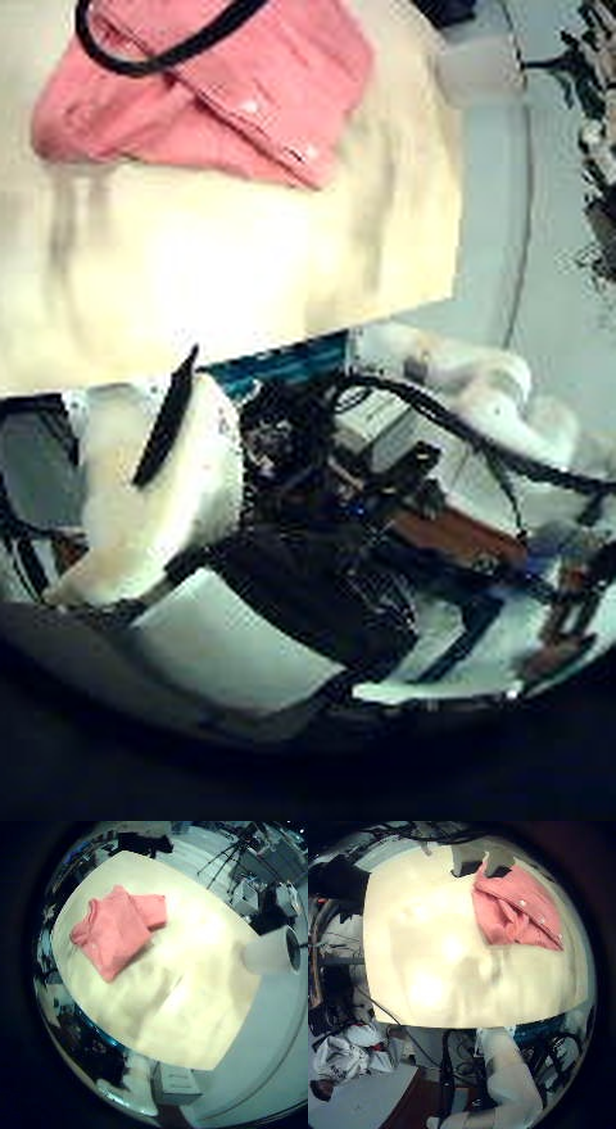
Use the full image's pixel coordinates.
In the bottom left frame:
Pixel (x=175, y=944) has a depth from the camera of 330 mm.
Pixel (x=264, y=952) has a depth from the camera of 156 mm.
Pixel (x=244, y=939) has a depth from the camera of 279 mm.
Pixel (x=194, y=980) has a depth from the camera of 325 mm.
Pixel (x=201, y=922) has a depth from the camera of 312 mm.
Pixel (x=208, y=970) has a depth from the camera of 315 mm.
